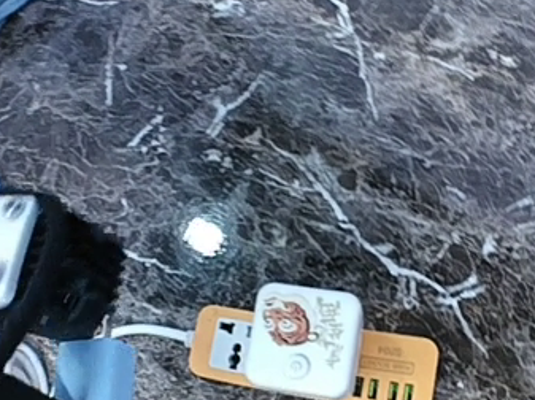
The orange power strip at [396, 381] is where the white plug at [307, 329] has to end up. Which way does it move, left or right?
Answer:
right
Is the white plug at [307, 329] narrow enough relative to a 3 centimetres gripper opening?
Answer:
no
